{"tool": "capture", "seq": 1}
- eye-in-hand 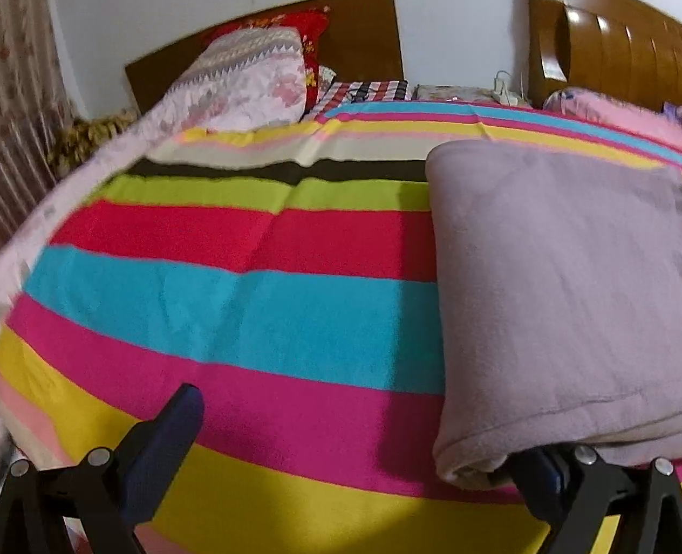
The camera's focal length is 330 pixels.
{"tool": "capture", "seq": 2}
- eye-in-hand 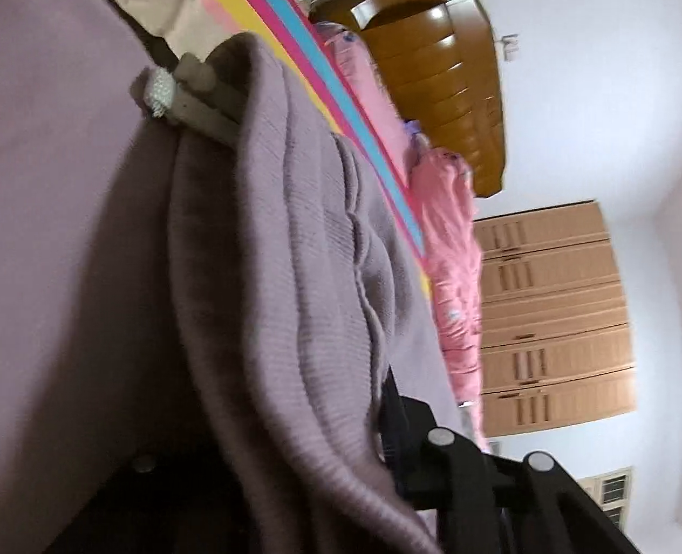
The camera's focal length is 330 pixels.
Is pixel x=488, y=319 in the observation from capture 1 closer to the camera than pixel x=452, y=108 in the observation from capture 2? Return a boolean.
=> true
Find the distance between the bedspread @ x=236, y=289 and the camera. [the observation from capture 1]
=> roughly 18.2 cm
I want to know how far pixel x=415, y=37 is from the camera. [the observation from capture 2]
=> roughly 112.3 cm
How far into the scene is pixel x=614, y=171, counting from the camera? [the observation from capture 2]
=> roughly 204.3 cm
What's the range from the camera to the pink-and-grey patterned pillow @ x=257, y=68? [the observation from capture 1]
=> roughly 95.4 cm
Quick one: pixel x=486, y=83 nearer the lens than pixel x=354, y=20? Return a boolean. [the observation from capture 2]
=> false
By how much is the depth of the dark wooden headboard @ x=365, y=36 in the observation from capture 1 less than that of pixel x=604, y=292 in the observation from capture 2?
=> 104.5 cm
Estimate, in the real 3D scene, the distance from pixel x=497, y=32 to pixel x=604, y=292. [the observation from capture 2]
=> roughly 228.3 cm
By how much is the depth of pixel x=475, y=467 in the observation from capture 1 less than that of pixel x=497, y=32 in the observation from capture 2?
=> 109.5 cm
